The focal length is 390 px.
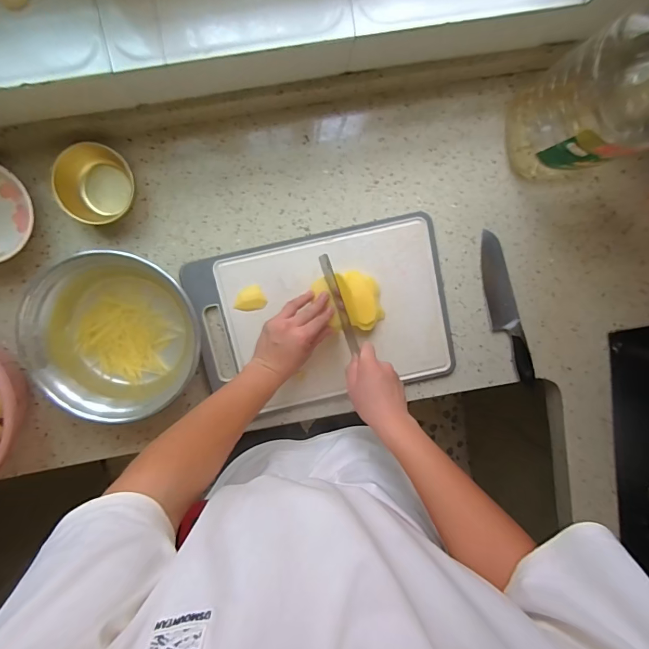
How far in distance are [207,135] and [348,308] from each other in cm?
35.6

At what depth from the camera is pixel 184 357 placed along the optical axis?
649 millimetres

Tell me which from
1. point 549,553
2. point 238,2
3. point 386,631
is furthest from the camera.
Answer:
point 238,2

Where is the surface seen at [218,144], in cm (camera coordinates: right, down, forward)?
(-17.0, -28.9, 62.5)

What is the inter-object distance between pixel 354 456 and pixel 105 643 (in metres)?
0.409

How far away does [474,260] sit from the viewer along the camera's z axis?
0.672m

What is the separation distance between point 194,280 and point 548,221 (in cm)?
61.4

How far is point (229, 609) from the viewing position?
0.250m

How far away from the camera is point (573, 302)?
69.3 centimetres

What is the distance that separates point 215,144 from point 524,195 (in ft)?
1.717

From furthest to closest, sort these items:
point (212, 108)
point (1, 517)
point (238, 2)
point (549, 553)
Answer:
1. point (1, 517)
2. point (212, 108)
3. point (238, 2)
4. point (549, 553)

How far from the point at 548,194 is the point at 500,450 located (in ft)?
3.371

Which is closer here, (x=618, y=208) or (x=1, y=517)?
(x=618, y=208)

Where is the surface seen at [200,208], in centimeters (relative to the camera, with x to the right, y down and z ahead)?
(-20.2, -19.0, 63.6)

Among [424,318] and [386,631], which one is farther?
[424,318]

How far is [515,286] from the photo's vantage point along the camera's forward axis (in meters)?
0.688

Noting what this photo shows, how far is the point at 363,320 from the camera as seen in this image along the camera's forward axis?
0.645 metres

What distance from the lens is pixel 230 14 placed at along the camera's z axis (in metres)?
0.474

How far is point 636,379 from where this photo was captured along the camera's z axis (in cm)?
82.7

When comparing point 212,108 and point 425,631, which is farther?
point 212,108

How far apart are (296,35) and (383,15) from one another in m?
0.110

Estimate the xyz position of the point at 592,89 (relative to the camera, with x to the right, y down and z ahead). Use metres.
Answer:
(0.319, -0.280, 0.463)

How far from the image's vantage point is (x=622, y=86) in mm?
433
